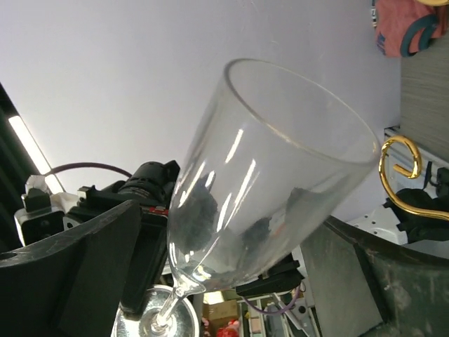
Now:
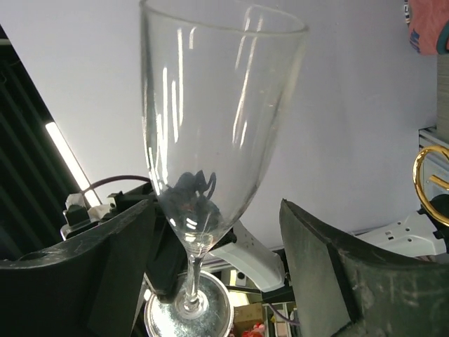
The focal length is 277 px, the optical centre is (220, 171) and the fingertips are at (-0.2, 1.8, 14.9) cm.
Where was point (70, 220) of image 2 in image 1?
[29, 205]
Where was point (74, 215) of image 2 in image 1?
[34, 201]
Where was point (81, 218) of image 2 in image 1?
[42, 205]
